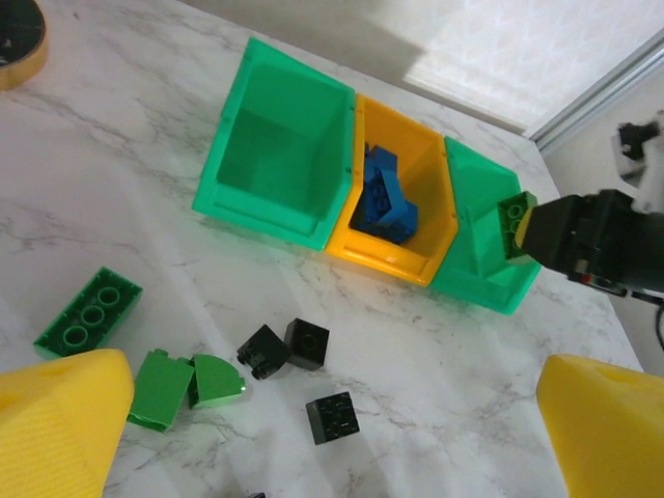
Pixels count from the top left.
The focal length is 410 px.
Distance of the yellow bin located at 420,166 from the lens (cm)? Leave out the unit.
48.9

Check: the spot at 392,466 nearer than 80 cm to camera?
yes

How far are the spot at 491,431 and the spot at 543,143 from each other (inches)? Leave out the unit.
25.4

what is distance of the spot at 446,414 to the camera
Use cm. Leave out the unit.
38.6

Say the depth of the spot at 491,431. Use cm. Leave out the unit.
40.2

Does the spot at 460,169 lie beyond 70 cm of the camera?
no

